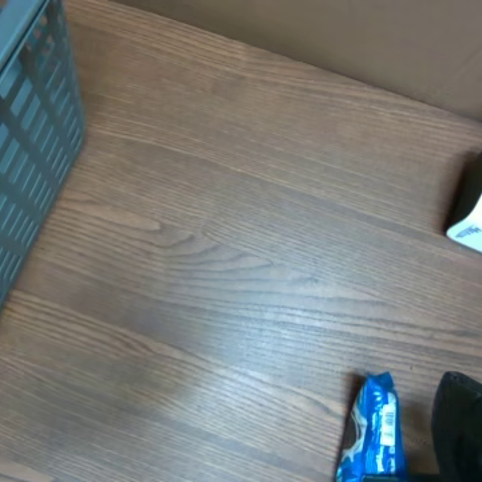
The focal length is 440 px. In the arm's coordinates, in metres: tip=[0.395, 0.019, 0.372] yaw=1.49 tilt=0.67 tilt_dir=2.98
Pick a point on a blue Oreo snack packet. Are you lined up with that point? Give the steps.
Blue Oreo snack packet: pixel (372, 454)
Spot straight below the gripper: (172, 350)
Error right in the picture ~ 0.196 m
Error up in the picture ~ -0.096 m
Picture right, in the arm's axes = (cos(yaw), sin(yaw)) = (cos(1.49), sin(1.49)) = (0.081, 0.997)
Picture up, in the arm's axes = (-sin(yaw), cos(yaw)) = (-0.997, 0.081)
Move = error right * picture right + error up * picture up = 0.196 * (0.081, 0.997) + (-0.096) * (-0.997, 0.081) = (0.112, 0.188) m
Goal = tip + move = (0.395, 0.019) + (0.112, 0.188) = (0.507, 0.207) m
Distance to move = sqrt(0.112**2 + 0.188**2) = 0.219 m
Lined up (within 0.02 m)? 0.219 >= 0.02, so no
